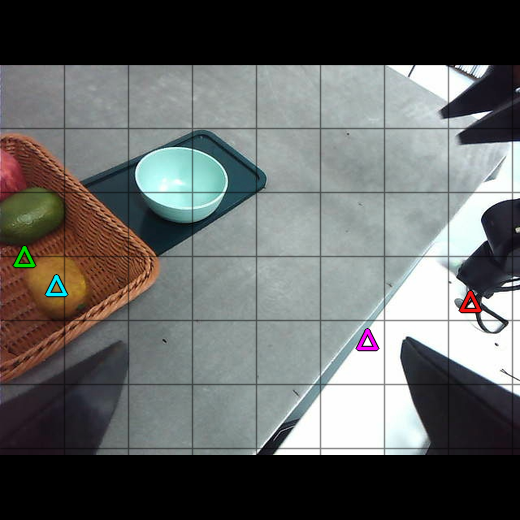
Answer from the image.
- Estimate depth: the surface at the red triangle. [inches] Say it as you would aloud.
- twenty-one inches
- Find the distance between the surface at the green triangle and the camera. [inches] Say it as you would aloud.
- seventeen inches
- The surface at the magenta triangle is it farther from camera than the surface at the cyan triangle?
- yes
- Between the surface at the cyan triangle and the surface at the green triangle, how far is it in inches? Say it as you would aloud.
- four inches
